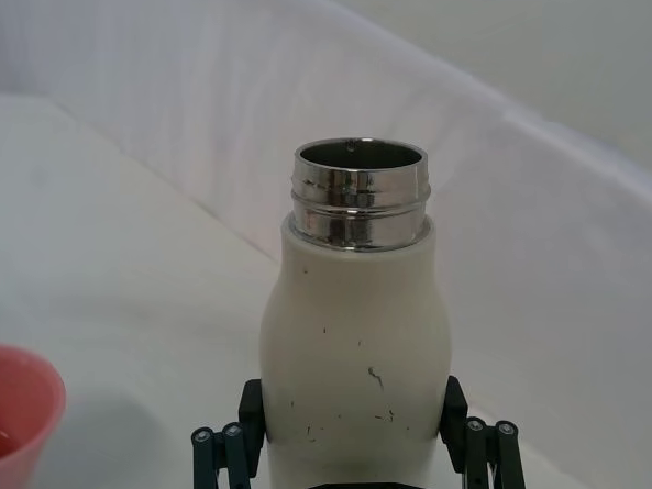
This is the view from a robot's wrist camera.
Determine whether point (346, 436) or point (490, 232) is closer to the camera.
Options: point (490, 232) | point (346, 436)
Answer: point (346, 436)
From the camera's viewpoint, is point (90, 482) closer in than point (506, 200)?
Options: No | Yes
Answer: Yes
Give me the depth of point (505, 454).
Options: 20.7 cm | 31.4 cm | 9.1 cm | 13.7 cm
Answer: 13.7 cm
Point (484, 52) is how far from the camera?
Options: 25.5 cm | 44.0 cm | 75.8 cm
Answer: 44.0 cm
